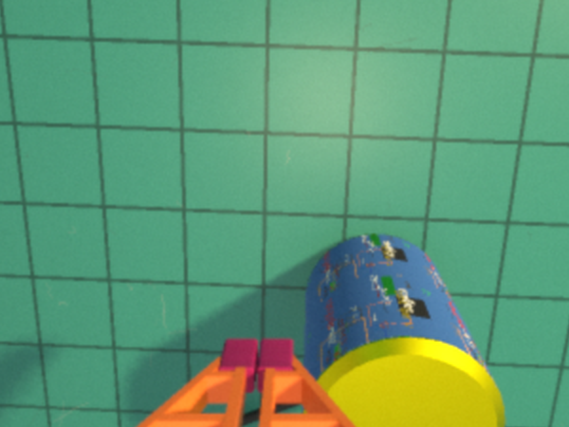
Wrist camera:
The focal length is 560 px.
Q: I'd like the distance from the camera to the can @ x=403, y=363. (in centimeters) Round it.
A: about 19 centimetres
Q: between the spot at pixel x=469, y=300 and the spot at pixel x=423, y=393 which is further from camera
A: the spot at pixel x=469, y=300
Q: What's the range from the camera to the spot at pixel x=535, y=14? (in centimeters) Round it.
A: about 26 centimetres
Q: The spot at pixel x=367, y=350 and the spot at pixel x=217, y=107: how much farther off is the second one? (in centimeters) Round it.
A: about 8 centimetres
